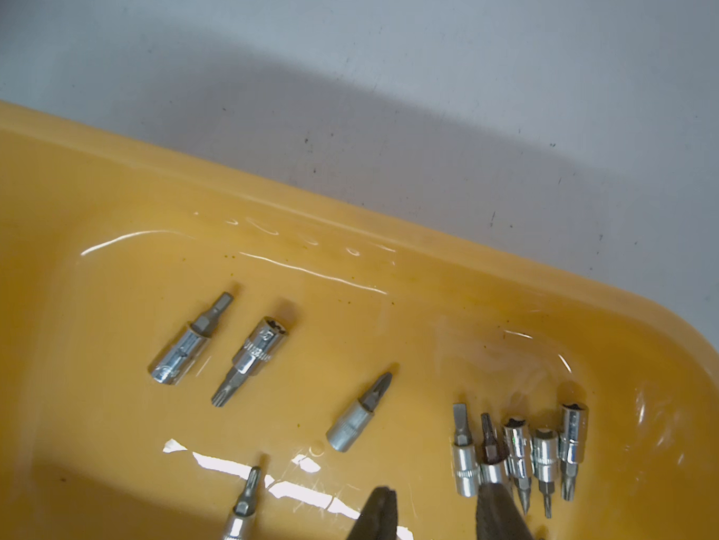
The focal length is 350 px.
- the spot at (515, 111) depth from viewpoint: 154 mm
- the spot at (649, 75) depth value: 151 mm
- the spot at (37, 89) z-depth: 161 mm
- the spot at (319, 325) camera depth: 151 mm
